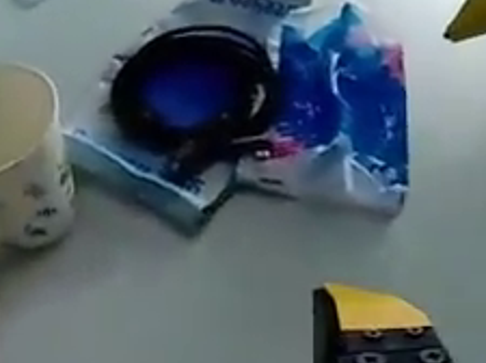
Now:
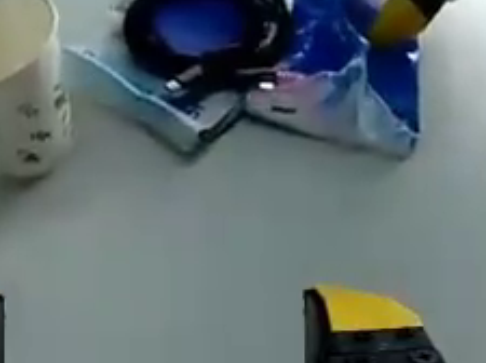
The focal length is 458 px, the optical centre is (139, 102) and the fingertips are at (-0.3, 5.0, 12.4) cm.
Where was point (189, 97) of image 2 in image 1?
[184, 171]
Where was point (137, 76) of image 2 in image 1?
[132, 153]
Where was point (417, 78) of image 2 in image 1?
[408, 132]
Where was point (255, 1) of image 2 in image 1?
[243, 63]
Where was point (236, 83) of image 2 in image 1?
[229, 153]
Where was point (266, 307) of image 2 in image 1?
out of view
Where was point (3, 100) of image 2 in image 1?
[8, 182]
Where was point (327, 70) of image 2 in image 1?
[314, 135]
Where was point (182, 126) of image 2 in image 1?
[185, 203]
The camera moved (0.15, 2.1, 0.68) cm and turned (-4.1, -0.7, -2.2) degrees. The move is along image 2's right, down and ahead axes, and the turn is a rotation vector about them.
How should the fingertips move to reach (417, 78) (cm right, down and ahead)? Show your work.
Match in image 1: (408, 132)
Lens distortion: too large to triangulate
Estimated depth ≈ 25.2 cm
Right of the camera ≈ 17.6 cm
Down from the camera ≈ -1.5 cm
Offset = (right, down, depth) - fingertips = (17.6, -1.5, 25.2) - (-0.3, 5.0, 12.4) = (17.9, -6.5, 12.8) cm
Between the fingers? no
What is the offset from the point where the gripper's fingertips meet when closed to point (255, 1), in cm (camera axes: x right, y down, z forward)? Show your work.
Match in image 1: (243, 63)
Lens distortion: too large to triangulate
Estimated depth ≈ 29.5 cm
Right of the camera ≈ 7.8 cm
Down from the camera ≈ -6.8 cm
Offset = (right, down, depth) - fingertips = (7.8, -6.8, 29.5) - (-0.3, 5.0, 12.4) = (8.1, -11.8, 17.1) cm
Between the fingers? no
